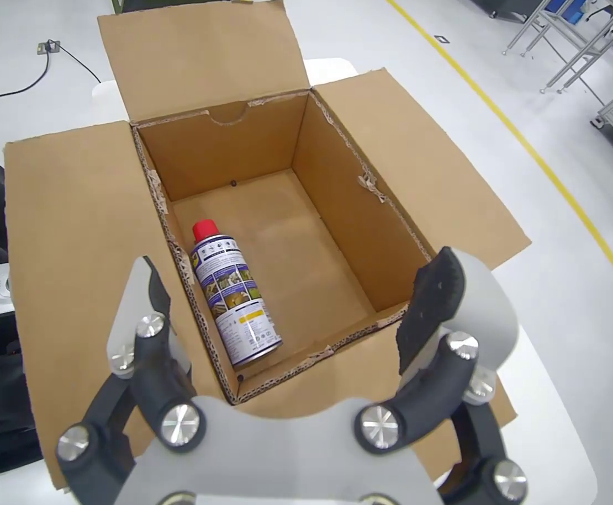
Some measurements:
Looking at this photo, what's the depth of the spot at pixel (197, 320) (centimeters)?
21.2 cm
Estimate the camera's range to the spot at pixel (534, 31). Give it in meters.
2.740 m
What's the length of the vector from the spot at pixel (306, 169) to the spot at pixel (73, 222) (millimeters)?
320 mm
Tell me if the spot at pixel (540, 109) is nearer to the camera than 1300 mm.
no
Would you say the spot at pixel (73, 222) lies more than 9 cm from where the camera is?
yes
